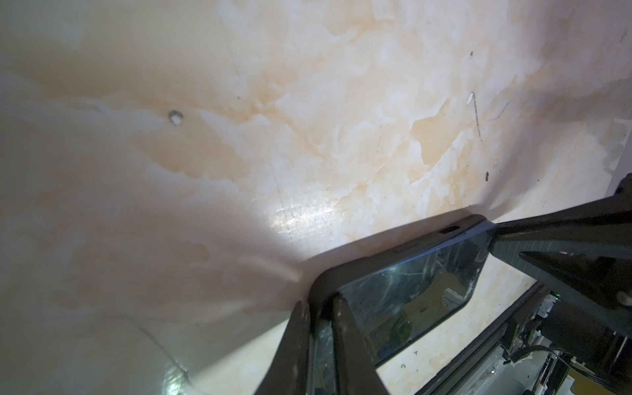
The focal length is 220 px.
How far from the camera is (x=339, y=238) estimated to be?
102 millimetres

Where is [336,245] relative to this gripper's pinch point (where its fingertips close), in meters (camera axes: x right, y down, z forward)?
(0.009, -0.026, 0.008)

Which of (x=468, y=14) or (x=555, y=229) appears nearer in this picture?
(x=468, y=14)

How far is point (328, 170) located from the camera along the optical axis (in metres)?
0.089

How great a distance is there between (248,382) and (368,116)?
0.120 metres

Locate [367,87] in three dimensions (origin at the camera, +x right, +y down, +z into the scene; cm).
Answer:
(1.9, -3.8, 8.8)

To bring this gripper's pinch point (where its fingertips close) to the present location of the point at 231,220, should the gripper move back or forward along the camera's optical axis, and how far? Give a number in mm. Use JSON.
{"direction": "back", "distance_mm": 19}

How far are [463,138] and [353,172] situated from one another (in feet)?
0.270

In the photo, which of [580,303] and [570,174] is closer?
[580,303]

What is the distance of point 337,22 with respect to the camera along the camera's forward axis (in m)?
0.075

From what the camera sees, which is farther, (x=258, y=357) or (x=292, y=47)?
(x=258, y=357)

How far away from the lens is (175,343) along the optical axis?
76mm

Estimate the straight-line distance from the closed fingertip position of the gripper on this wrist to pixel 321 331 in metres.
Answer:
0.007

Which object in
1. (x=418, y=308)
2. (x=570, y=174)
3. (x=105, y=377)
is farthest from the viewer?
(x=570, y=174)

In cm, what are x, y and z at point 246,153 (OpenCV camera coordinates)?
(-2.4, -1.1, 7.1)

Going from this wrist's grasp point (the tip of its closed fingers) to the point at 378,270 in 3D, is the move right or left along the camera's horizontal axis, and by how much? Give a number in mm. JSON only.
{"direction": "right", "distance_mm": 29}

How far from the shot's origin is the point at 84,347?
63 millimetres

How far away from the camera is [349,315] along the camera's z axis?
81 mm

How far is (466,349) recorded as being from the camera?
0.241 metres

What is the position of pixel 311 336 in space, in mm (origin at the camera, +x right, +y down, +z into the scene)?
(-3, 59, 93)

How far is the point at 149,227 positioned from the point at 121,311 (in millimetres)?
26

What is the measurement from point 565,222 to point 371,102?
155mm

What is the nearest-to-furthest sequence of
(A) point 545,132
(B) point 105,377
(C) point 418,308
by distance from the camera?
(B) point 105,377 < (C) point 418,308 < (A) point 545,132

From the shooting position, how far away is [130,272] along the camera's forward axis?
0.064 m

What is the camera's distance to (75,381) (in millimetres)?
64

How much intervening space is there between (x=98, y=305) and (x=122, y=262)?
0.043ft

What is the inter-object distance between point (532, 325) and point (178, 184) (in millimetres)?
443
